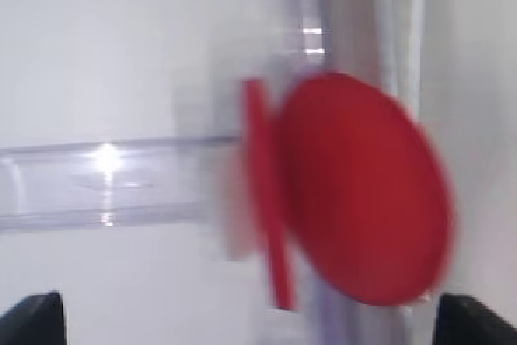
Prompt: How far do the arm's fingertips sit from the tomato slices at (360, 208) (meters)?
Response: 0.098 meters

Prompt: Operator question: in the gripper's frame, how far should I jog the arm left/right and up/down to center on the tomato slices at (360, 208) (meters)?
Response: 0.036 meters right / 0.020 meters down

